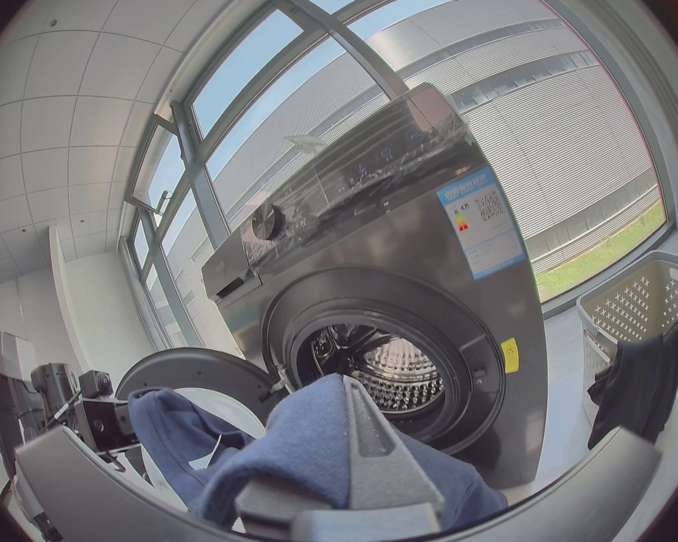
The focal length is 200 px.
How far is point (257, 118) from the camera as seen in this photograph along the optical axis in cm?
118.6

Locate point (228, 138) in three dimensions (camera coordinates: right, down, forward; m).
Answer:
(-0.891, -1.083, 1.326)

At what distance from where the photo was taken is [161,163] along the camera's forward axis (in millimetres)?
1712

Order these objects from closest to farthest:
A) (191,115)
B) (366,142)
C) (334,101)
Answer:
(366,142), (334,101), (191,115)

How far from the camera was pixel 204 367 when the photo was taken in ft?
1.109

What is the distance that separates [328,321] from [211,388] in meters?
0.294

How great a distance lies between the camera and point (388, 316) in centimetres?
27.7

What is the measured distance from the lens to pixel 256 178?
129.5 cm

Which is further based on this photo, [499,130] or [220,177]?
[220,177]

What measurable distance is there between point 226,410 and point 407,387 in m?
0.445

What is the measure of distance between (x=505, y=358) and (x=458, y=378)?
0.074m

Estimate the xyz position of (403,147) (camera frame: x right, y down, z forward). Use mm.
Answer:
(72, -137, 199)

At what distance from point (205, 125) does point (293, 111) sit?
3.329 ft

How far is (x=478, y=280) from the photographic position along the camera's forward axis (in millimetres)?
207

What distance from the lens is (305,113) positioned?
104.7cm

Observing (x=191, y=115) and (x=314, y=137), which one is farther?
(x=191, y=115)

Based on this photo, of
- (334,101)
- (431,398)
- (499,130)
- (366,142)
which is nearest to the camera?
(366,142)

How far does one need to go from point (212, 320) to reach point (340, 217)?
2.245 metres

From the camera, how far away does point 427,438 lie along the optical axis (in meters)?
0.294

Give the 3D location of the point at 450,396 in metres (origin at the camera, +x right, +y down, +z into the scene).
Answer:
(0.174, 0.194, 0.259)

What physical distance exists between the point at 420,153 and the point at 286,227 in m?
0.203

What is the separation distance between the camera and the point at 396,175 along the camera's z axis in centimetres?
21.0
